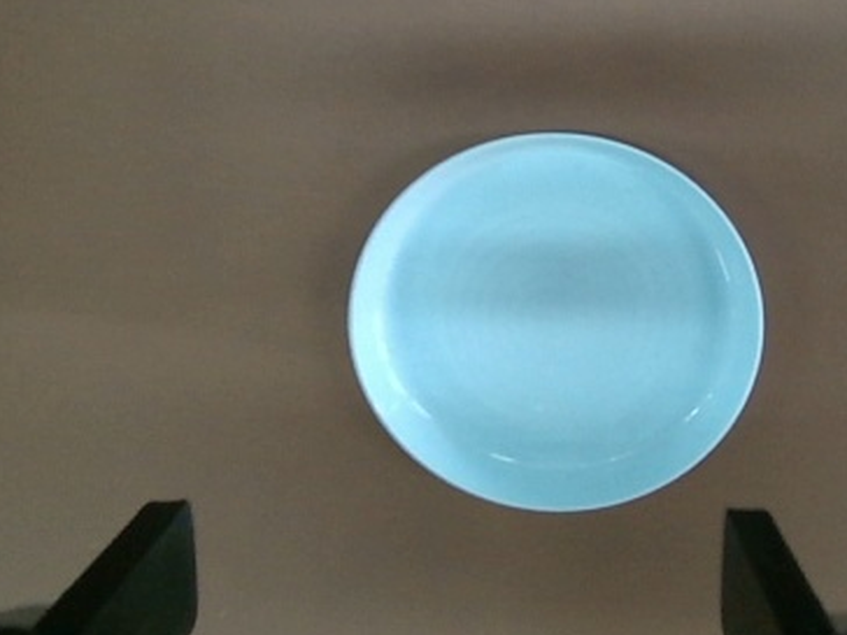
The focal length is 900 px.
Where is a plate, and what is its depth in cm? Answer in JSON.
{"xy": [559, 303], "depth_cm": 41.8}
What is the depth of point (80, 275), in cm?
43.2
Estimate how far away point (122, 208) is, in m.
0.421
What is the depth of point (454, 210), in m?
0.407
